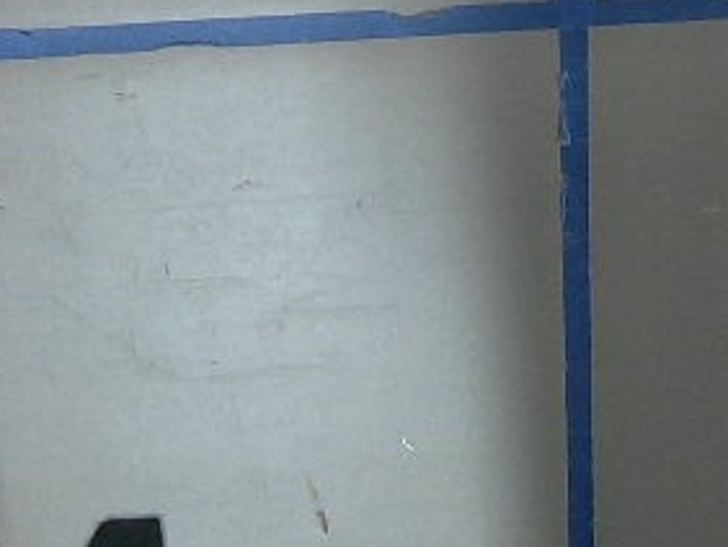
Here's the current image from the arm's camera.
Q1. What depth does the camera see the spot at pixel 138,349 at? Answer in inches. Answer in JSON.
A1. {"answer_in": 17.9}

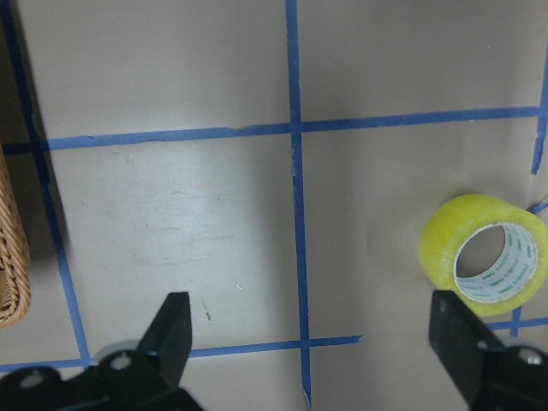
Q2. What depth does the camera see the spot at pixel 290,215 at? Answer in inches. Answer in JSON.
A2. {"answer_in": 15.6}

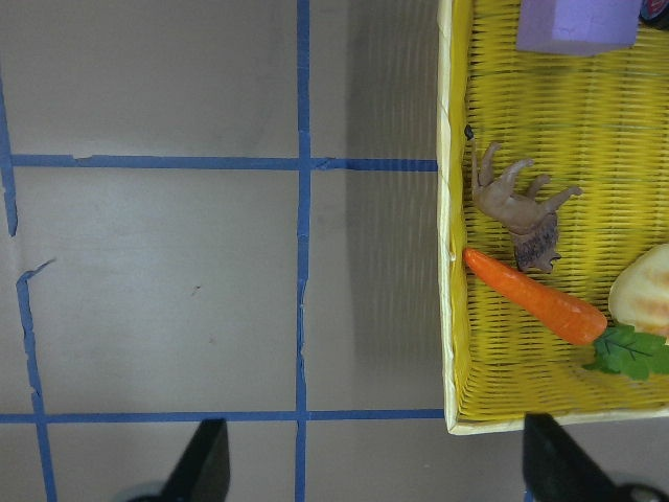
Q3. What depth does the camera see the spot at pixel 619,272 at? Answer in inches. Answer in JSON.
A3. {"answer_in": 17.0}

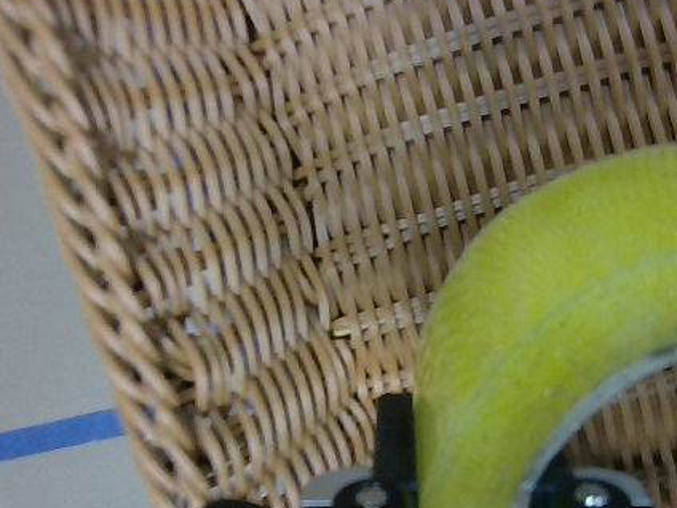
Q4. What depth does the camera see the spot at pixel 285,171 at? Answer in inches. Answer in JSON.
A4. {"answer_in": 8.7}

